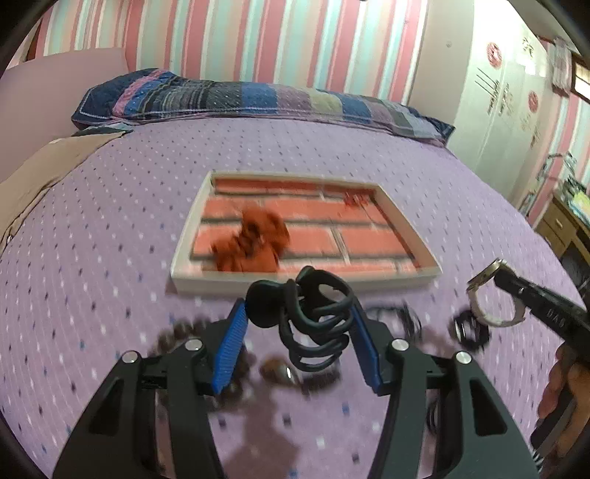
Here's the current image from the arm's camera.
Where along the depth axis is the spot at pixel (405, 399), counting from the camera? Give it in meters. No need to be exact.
Roughly 0.05 meters from the viewpoint.
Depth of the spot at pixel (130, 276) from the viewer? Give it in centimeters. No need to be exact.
22 centimeters.
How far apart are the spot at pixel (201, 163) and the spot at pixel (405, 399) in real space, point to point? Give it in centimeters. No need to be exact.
The distance is about 55 centimeters.
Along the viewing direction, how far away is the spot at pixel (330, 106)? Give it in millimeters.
It's roughly 958 millimeters from the lens.
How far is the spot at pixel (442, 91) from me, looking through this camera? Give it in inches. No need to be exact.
The camera is 43 inches from the spot at pixel (442, 91).
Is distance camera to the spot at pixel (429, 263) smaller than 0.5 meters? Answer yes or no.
Yes
